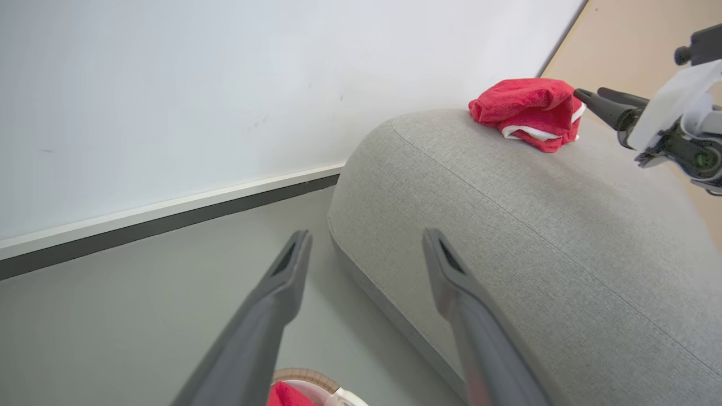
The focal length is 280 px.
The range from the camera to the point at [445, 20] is 0.675 meters.
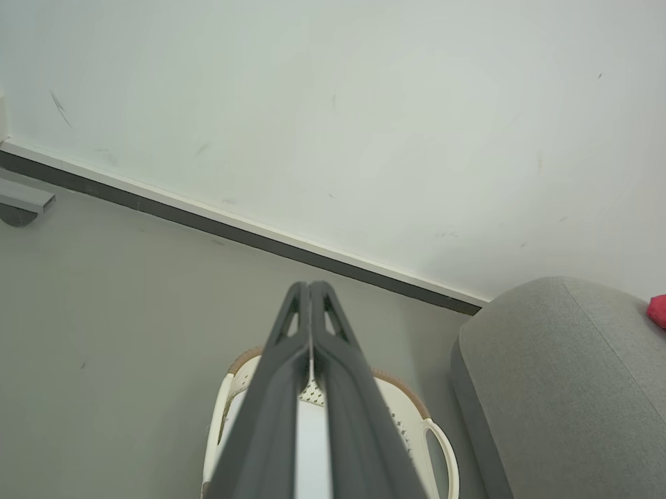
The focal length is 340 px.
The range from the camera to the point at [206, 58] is 0.565 meters.
